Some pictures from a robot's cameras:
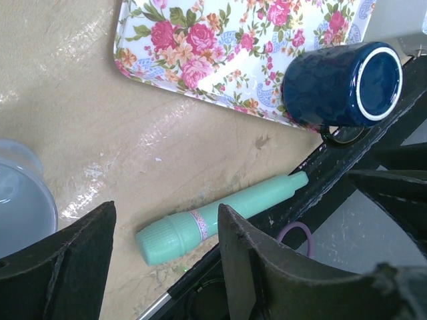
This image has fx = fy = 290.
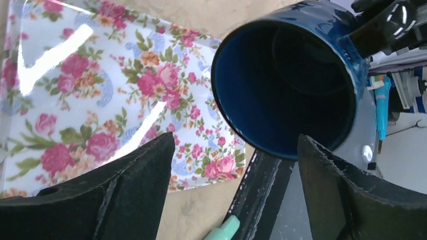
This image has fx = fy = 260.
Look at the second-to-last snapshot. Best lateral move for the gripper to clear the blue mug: left.
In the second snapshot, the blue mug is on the right.
